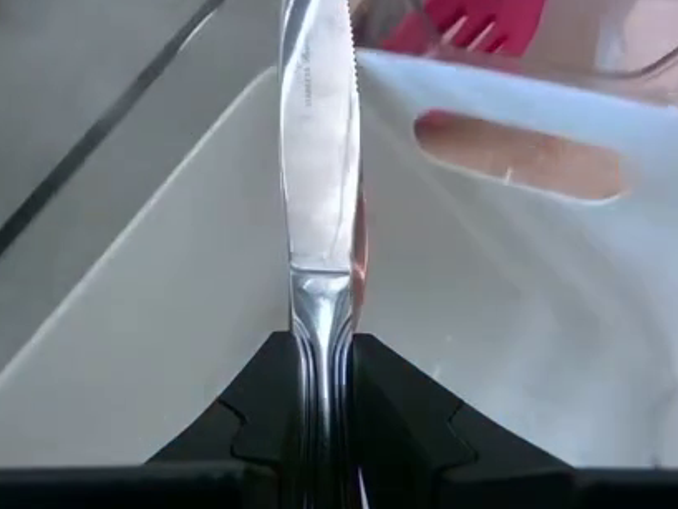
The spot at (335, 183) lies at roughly 0.114 metres from the camera.
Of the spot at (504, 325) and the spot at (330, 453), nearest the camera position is the spot at (330, 453).
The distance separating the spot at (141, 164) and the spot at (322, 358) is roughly 1.563 metres.
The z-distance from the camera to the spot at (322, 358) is 0.095 metres.
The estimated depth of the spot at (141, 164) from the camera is 1.521 metres.
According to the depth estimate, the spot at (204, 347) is 0.146 metres from the camera.
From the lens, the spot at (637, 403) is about 0.166 metres away.
